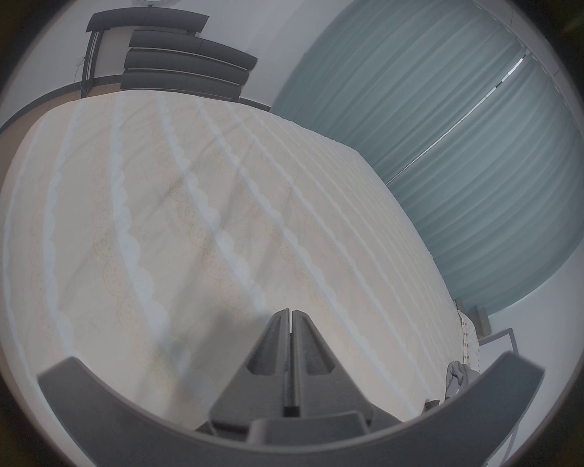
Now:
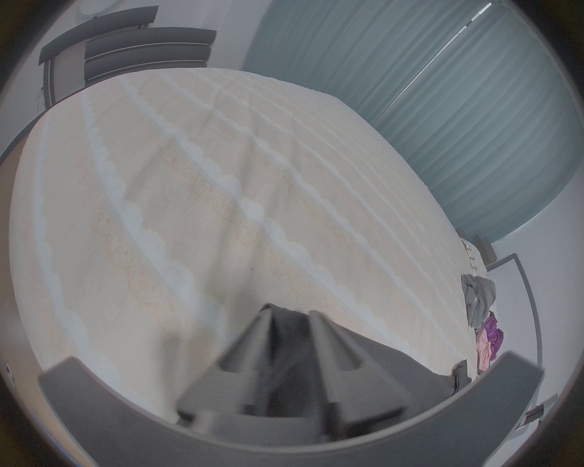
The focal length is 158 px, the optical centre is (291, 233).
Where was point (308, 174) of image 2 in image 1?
[277, 293]
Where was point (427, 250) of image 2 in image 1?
[413, 357]
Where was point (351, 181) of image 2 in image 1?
[339, 290]
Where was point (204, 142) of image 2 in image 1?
[148, 237]
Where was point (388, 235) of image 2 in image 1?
[365, 362]
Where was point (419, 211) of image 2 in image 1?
[418, 301]
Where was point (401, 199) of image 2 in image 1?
[399, 294]
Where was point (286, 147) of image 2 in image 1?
[261, 245]
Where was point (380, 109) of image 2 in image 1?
[397, 168]
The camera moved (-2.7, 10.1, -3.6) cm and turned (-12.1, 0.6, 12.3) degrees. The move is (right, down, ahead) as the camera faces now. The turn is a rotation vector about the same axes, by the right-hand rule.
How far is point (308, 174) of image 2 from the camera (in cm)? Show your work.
In image 1: (277, 293)
Lens distortion: small
Corrected for the turn = (277, 293) rotated by (12.1, -0.6, -12.3) degrees = (285, 259)
Disparity in y = 259 - 174 = 85 px
Pixels from centre = 259 - 233 = 26 px
Depth = (focal length · move down - pixels from centre · move ahead) / disparity = (158 · 10.1 - 26 · (-3.6)) / 85 = (1595.8 - (-93.6)) / 85 = 1689.4 / 85 = 19.9 cm
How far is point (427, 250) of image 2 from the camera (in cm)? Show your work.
In image 1: (413, 357)
Lens distortion: too large to triangulate
Depth by eye ≈ 28.9 cm
